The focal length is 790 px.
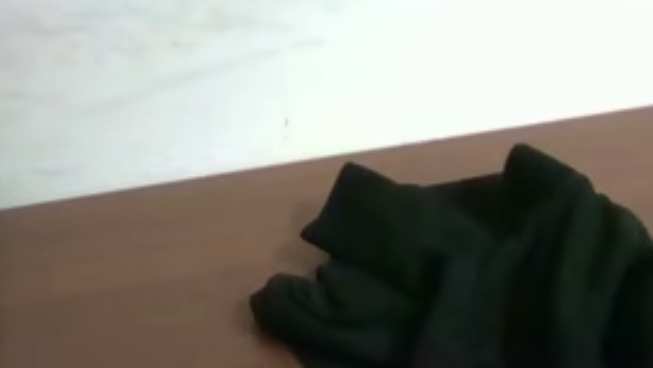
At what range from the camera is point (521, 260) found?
43.0 cm

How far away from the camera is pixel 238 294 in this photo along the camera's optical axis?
0.466m

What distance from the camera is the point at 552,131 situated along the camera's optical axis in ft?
2.208

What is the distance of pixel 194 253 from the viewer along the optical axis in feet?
1.691

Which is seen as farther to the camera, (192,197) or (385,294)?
(192,197)

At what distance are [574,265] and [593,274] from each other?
0.013 m

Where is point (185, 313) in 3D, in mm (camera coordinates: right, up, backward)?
(-83, -75, -448)

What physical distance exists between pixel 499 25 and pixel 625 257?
285 millimetres

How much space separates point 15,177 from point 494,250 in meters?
0.366

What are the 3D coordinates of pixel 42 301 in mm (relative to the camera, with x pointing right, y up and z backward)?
(-177, -72, -467)

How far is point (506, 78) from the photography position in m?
0.671

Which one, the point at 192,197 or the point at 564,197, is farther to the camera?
the point at 192,197

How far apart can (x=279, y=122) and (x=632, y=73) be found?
0.297 metres

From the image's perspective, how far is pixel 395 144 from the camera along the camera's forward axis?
2.186 feet

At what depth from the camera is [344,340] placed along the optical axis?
0.402 meters

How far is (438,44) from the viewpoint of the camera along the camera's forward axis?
64.4cm

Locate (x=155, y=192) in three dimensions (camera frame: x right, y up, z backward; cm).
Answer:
(-13.3, -0.6, -60.4)

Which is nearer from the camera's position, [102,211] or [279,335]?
[279,335]

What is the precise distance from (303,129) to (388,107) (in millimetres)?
70

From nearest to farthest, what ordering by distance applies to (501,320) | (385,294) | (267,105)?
(501,320) → (385,294) → (267,105)

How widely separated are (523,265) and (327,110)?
0.255m

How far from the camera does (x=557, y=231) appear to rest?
1.419ft

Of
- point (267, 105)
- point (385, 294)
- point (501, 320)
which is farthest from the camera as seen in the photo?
point (267, 105)
